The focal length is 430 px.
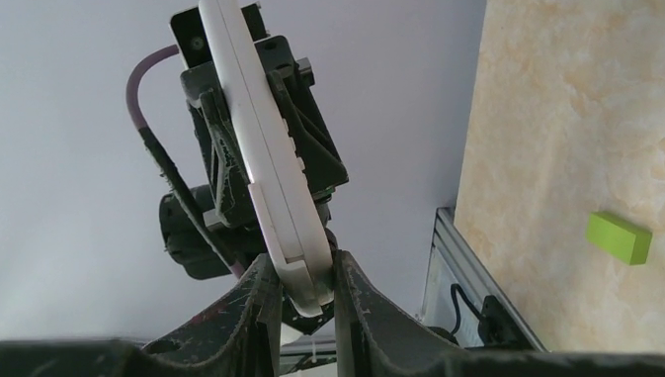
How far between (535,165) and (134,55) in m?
0.521

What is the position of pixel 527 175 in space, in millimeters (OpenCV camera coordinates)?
(214, -14, 477)

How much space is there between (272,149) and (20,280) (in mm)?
791

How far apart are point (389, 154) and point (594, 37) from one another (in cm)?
35.2

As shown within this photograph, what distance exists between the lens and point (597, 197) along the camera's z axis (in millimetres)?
374

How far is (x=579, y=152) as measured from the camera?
0.394 m

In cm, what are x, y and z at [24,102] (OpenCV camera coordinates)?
(-43.2, -12.0, 58.1)

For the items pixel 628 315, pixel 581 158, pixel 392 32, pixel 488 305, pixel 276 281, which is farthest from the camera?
pixel 392 32

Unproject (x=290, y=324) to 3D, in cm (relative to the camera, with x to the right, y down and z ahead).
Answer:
(-3.4, 10.8, 33.7)

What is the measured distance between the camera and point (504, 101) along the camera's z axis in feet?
1.695

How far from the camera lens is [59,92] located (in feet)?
1.906

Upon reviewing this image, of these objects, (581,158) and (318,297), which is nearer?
(318,297)

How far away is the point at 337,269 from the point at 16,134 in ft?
2.197

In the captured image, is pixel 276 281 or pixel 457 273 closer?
pixel 276 281

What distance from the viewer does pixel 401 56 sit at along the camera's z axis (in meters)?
0.619

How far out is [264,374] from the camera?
93mm

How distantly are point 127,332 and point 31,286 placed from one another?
18.5 cm

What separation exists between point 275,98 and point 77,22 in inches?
21.19

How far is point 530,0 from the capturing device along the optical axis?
0.455 meters

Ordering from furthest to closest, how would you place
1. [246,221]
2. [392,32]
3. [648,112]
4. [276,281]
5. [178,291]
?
1. [178,291]
2. [392,32]
3. [648,112]
4. [246,221]
5. [276,281]

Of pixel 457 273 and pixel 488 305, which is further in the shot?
pixel 457 273

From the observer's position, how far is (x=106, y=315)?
0.759 metres

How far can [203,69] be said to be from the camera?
0.798 feet
